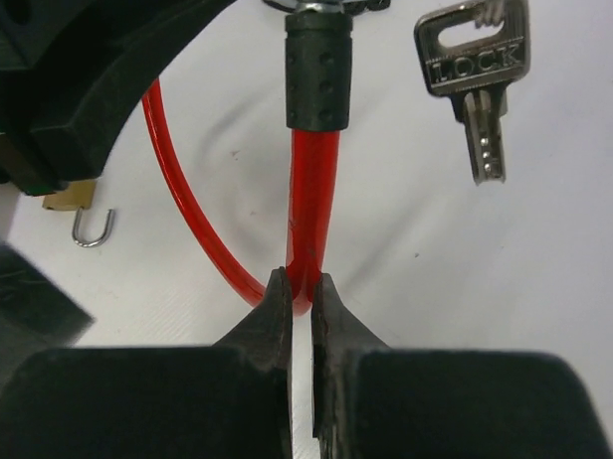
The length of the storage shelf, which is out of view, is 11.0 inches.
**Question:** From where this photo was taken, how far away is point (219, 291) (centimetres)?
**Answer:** 28.4 cm

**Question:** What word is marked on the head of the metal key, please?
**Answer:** The word "LOCK"

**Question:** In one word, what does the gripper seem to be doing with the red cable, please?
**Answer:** Grasping

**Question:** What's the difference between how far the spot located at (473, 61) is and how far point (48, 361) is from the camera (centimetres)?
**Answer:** 7.4 cm

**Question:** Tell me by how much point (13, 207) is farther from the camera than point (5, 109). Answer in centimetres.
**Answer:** 23.5 cm

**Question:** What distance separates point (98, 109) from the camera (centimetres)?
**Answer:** 10.8 cm

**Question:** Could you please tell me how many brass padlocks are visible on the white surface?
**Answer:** There is one brass padlock visible.

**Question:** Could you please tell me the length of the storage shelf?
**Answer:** 11.0 inches

